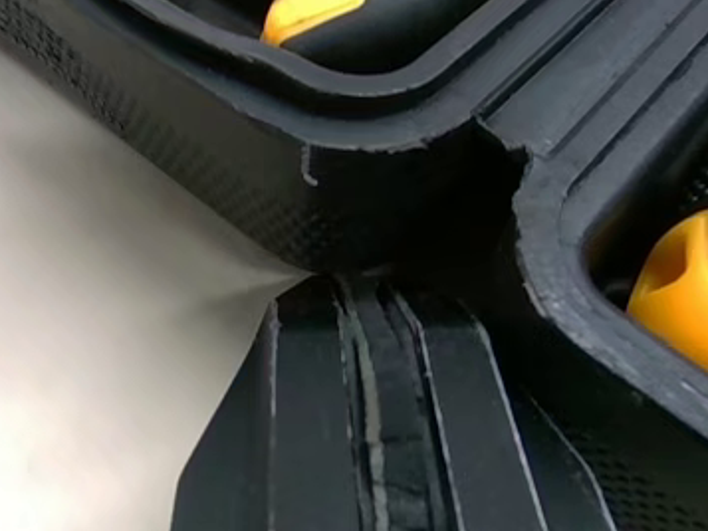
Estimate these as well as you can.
Is the point at (112, 456) nearer the camera than the point at (425, 409) is? (Y/N)
N.
Estimate the distance between the camera and the point at (26, 306). I need it in cm.
9.6 cm.
If I'm looking through this camera, how far away is the point at (306, 426), in cm?
6.1 cm.
Tell me the distance from the camera to the point at (242, 486). I need it in cm.
5.9 cm.
Camera-wise, the point at (661, 482) or the point at (88, 397), which is closer?
The point at (661, 482).
